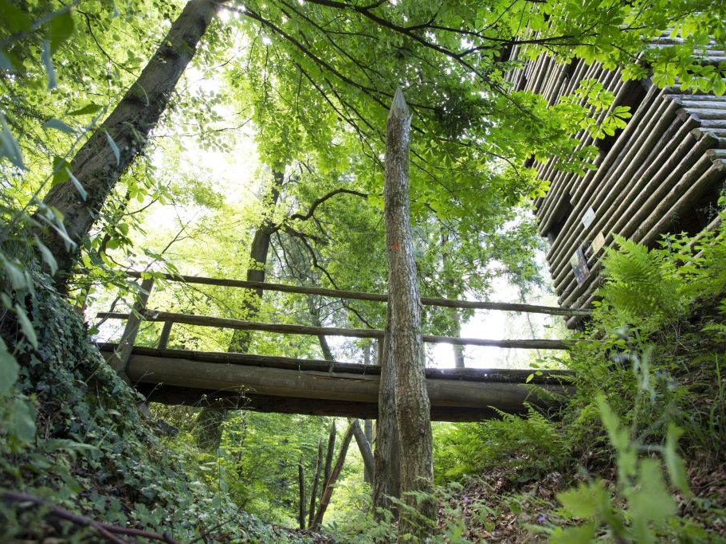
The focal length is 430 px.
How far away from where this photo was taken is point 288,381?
551cm

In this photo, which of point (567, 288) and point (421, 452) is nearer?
point (421, 452)

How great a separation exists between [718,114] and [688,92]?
68 centimetres

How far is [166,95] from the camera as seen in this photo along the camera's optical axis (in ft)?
16.0

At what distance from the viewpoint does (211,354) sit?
5.59 metres

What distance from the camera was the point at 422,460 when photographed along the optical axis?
9.80ft

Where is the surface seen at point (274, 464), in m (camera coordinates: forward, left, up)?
(7.53, 1.53, -3.36)

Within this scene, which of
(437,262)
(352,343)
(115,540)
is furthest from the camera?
(352,343)

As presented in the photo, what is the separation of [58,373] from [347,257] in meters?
8.60

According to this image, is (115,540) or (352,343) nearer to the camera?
(115,540)

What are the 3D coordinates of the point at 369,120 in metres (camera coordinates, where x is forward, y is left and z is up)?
(6.74, -0.11, 2.38)

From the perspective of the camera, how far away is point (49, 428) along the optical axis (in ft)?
8.35

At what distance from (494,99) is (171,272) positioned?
4.67 m

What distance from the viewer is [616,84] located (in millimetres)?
7685

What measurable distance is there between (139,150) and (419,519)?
4.32 m

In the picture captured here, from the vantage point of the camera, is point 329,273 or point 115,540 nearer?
point 115,540

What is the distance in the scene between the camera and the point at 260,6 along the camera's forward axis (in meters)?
6.43

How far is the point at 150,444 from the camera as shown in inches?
135

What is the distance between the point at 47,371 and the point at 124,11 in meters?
4.39

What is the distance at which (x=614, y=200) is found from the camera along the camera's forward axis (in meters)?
8.20

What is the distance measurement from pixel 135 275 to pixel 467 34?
5.63 metres

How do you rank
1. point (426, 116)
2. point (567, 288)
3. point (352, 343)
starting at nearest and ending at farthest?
point (426, 116) < point (567, 288) < point (352, 343)

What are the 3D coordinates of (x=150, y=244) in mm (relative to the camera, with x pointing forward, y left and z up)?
(10921, 5311, 676)
